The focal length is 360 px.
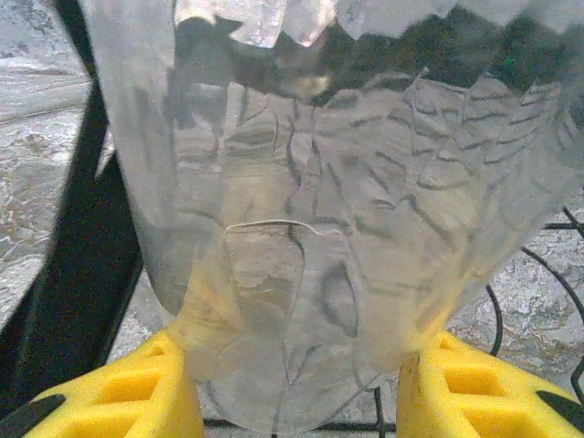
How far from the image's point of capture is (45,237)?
0.209 meters

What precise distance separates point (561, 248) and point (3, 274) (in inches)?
12.08

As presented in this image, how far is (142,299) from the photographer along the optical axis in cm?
18.0

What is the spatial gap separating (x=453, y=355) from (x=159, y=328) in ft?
0.452

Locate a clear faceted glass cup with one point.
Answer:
(320, 229)

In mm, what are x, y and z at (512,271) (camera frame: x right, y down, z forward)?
(115, 27, 186)

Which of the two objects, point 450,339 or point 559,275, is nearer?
point 450,339

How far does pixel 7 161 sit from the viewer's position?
10.18 inches

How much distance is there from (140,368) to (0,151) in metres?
0.284

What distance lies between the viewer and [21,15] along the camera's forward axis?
0.387m

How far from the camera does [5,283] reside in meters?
0.188

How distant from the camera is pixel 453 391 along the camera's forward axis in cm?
7.1

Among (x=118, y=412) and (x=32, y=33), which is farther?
(x=32, y=33)

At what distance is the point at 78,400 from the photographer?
0.061 meters

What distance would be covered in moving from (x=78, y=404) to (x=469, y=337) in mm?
158

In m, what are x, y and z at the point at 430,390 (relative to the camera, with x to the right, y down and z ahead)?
(0.026, 0.032, 0.066)

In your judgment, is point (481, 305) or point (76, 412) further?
point (481, 305)

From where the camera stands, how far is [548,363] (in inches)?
6.07
